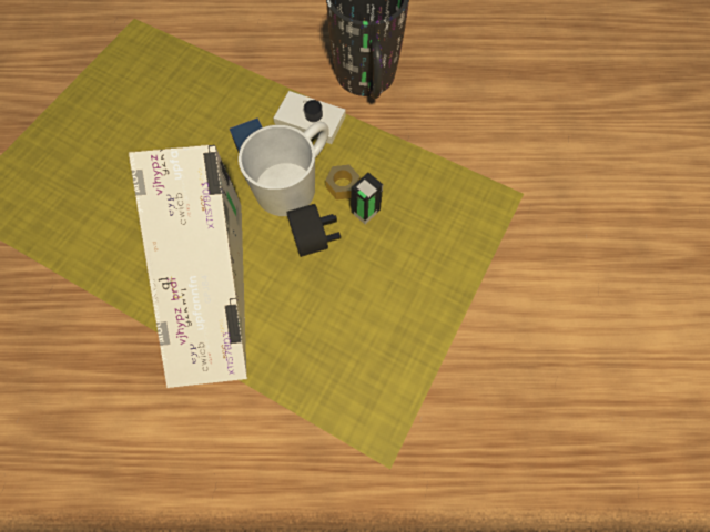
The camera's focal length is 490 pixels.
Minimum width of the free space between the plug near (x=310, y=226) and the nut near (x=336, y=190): 2.2cm
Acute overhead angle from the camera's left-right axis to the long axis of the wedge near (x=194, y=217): 83°
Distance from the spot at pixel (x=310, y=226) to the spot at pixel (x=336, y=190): 6.1cm
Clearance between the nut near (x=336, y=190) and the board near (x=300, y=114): 4.1cm
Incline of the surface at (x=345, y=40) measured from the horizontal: 88°
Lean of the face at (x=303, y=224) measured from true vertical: 90°
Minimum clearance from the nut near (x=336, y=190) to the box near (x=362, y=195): 1.1cm
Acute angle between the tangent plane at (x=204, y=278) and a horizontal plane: 30°
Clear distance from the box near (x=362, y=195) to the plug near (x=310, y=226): 2.0cm
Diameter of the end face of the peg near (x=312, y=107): 2.1cm
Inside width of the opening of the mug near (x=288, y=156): 6.9cm
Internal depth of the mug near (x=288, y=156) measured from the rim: 5.8cm
